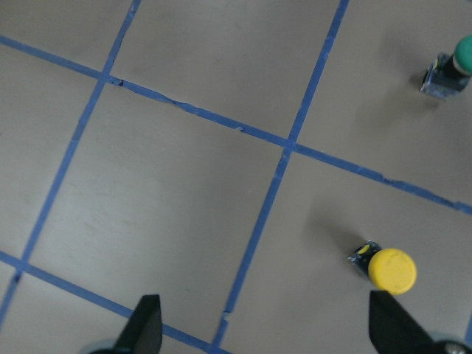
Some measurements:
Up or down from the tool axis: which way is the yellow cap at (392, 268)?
down
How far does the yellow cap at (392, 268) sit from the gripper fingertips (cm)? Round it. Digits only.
18
